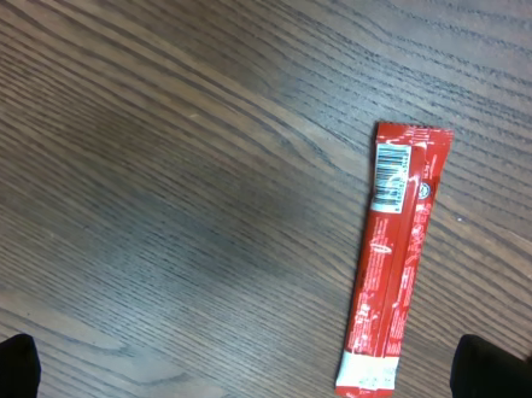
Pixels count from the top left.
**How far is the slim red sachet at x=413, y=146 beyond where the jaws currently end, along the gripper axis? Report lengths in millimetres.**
113 mm ahead.

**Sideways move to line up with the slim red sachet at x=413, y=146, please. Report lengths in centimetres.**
That's 8.4 cm to the right.

